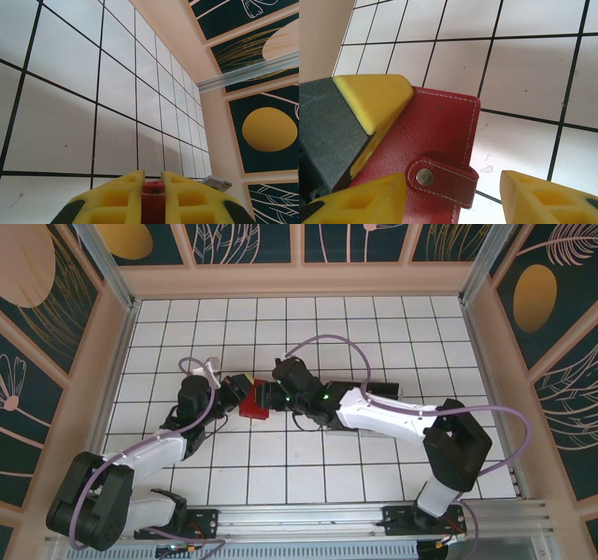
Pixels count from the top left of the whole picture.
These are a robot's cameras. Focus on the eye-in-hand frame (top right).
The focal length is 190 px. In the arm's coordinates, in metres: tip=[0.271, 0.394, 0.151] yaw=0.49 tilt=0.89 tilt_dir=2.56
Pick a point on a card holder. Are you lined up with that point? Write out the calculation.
Card holder: at (434, 135)
Going straight down, the gripper lands at: (454, 181)
Error right in the image ≈ -0.014 m
Error up in the image ≈ 0.025 m
Image right, in the arm's axes = (cos(yaw), sin(yaw)) = (cos(0.49), sin(0.49)) = (0.882, 0.471)
Image up, in the arm's axes = (-sin(yaw), cos(yaw)) = (-0.471, 0.882)
Move = error right × image right + error up × image up = -0.014 × (0.882, 0.471) + 0.025 × (-0.471, 0.882) = (-0.024, 0.015) m
Target = tip + move = (0.271, 0.394) + (-0.024, 0.015) = (0.247, 0.409) m
Length of the move = √((-0.024)² + 0.015²) = 0.028 m
Lined up (within 0.02 m)? 0.028 ≥ 0.02, so no
